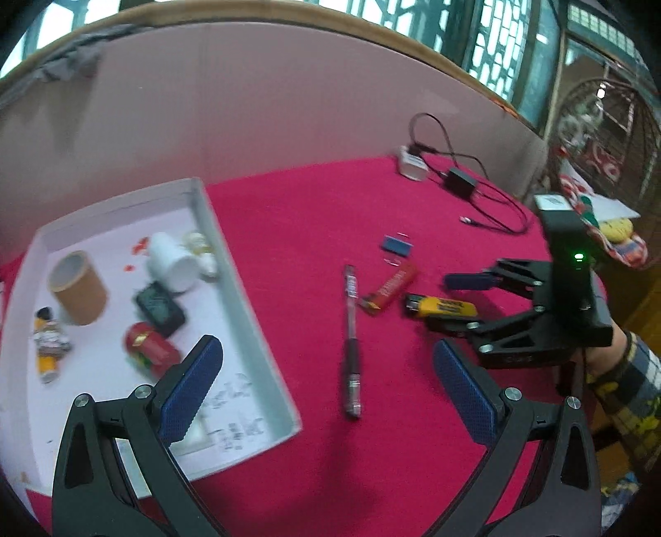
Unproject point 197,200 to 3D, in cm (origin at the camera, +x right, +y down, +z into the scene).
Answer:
(-15.8, -8.7, 27.4)

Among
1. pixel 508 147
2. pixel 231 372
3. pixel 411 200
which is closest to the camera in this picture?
pixel 231 372

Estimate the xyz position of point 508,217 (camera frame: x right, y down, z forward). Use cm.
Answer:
(38.7, -11.6, 43.4)

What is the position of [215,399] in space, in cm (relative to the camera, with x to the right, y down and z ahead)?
(-7.7, 8.8, 14.7)

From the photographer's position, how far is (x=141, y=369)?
14.5 cm

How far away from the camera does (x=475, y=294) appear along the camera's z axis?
10.22 inches

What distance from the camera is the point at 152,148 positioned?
9.85 inches

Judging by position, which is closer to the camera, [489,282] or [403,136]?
[489,282]

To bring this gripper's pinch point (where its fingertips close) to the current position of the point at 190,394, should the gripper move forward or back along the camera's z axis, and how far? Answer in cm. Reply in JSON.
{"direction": "back", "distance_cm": 5.5}

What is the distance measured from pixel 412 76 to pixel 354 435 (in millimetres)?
604

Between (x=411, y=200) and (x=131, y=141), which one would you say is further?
(x=411, y=200)

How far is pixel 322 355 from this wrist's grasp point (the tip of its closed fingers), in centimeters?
6.5

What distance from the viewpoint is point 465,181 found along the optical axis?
16.46 inches

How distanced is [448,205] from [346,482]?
432 mm

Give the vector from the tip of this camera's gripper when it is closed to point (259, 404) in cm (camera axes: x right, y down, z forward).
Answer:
(-4.6, 5.5, 2.1)

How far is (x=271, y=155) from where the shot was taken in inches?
14.67

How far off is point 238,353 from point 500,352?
7.43 inches

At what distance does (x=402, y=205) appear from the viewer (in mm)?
374

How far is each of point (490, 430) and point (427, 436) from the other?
0.121m

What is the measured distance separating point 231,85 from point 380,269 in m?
0.311

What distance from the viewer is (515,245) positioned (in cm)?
35.8

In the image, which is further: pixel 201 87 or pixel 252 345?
pixel 201 87

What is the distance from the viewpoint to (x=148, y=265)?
21.4cm

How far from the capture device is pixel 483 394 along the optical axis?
66mm

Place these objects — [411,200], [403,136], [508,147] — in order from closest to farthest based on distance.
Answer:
[411,200], [403,136], [508,147]

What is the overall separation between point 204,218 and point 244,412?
7.69 inches

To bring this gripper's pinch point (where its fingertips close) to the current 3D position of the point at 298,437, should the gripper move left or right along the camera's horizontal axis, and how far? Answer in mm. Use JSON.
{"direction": "left", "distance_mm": 19}
